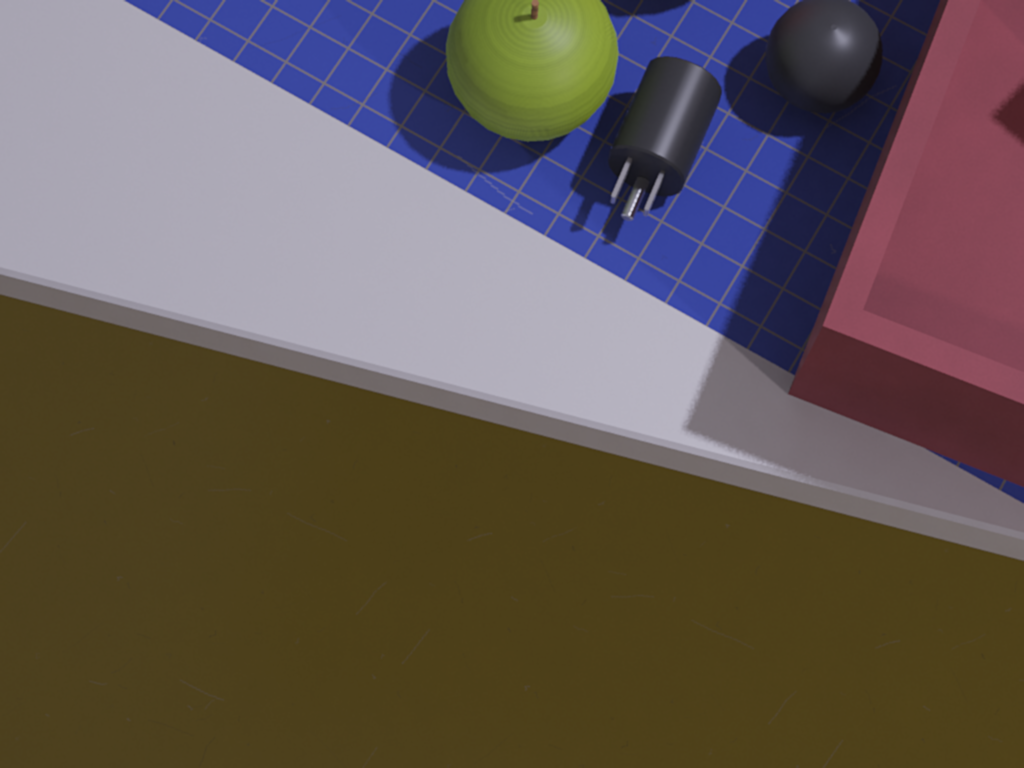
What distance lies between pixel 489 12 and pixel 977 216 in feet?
0.642

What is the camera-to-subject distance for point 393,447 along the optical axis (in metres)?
1.366

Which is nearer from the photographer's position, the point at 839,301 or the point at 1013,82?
the point at 839,301

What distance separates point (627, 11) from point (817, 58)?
0.279 feet

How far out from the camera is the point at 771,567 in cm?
134.6

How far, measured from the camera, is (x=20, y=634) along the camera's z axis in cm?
132.3

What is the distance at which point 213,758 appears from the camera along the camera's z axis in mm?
1301

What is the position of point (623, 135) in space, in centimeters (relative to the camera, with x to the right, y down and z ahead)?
(4.0, -8.9, 71.2)

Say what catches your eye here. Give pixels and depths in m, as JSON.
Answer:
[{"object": "ball", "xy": [824, 55], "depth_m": 0.712}]

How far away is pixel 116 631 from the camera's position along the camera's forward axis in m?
1.325

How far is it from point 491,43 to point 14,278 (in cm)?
19.5

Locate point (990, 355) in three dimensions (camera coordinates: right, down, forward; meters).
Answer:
(0.173, -0.010, 0.719)

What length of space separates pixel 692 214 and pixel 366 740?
66.3cm

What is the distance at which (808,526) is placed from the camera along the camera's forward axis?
4.447ft

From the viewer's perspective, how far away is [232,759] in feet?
4.268

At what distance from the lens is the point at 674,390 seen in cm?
71.6

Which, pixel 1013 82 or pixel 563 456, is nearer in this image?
pixel 1013 82

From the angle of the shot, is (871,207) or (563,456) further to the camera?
(563,456)
